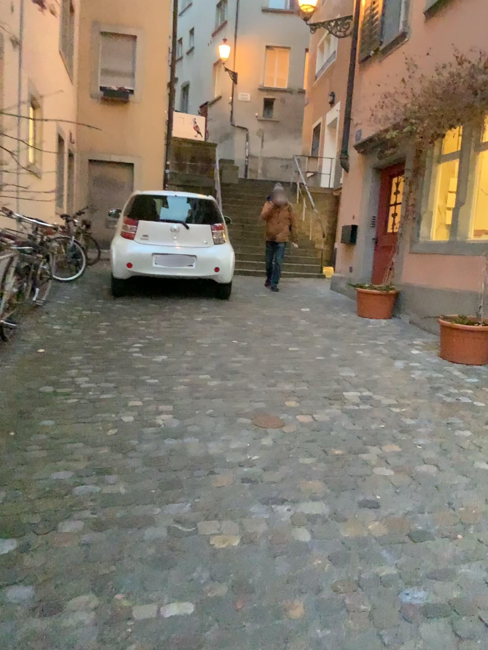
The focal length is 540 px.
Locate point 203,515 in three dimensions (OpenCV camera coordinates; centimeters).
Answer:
(-16, 82, 223)

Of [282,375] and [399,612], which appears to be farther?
[282,375]

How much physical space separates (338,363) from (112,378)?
1.88 meters

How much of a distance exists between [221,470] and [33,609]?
1.10m

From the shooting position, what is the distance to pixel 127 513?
2.23 meters

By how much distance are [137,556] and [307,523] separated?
0.69 m

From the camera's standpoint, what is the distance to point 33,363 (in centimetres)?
413

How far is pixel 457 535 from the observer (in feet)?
7.12

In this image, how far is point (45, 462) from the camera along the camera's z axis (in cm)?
264

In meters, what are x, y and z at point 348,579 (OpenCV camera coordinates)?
(0.37, 0.91, 1.89)

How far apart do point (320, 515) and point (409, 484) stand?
1.81ft

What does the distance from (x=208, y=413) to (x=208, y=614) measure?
66.9 inches

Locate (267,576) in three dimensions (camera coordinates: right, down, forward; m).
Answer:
(0.08, 0.90, 1.88)

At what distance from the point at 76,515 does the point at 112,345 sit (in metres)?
2.66

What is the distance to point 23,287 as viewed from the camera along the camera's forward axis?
469cm

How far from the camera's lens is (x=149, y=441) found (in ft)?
9.55

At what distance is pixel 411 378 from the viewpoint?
4.27 m

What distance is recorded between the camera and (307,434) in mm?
3107

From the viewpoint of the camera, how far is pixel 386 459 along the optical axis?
9.26 feet
